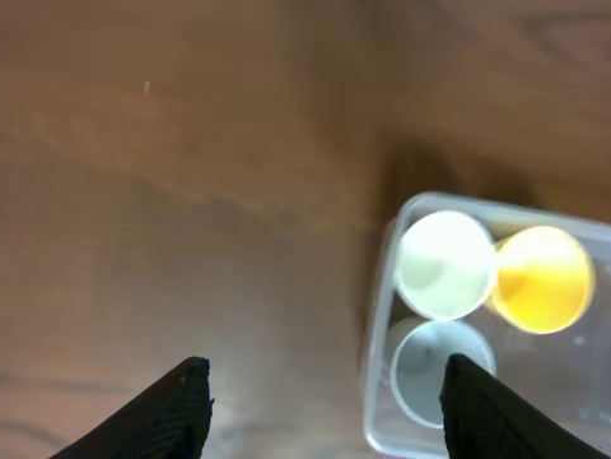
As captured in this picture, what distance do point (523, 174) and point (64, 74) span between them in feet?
1.477

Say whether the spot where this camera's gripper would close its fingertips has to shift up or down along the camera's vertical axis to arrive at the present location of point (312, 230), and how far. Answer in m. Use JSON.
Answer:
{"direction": "up", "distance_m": 0.033}

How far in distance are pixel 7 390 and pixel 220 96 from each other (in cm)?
32.8

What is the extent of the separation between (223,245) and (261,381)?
5.13 inches

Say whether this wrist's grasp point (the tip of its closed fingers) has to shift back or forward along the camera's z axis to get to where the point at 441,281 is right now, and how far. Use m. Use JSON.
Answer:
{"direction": "forward", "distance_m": 0.265}

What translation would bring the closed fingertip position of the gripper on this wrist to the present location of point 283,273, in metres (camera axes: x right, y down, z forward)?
(-0.022, 0.007, 0.292)

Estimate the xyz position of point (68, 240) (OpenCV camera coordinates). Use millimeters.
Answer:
(-217, 10, 381)

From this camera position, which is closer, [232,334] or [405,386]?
[405,386]

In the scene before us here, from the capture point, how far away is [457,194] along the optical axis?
39.9 cm

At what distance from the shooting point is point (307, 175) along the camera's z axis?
39.3 centimetres

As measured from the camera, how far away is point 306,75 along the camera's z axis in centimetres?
39.9

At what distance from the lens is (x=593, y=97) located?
1.338ft

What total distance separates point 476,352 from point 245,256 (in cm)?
21.4

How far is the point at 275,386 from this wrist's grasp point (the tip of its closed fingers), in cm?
30.8

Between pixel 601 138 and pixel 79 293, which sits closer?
pixel 79 293

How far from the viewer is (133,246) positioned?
0.383m

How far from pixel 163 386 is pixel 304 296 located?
12.24 inches

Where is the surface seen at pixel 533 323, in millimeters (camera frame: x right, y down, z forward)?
(176, 72, 312)

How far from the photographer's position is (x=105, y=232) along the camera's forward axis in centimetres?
38.3

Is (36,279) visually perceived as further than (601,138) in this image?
No

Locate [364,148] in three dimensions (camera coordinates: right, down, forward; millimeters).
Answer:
(57, -78, 397)

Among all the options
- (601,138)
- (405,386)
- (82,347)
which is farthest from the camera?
(601,138)

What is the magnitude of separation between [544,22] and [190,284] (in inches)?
17.17

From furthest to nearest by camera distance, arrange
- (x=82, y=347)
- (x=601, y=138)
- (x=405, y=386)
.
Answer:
1. (x=601, y=138)
2. (x=82, y=347)
3. (x=405, y=386)

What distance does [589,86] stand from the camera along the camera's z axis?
408mm

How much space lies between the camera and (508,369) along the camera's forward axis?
0.390 meters

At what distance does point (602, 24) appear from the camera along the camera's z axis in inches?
16.21
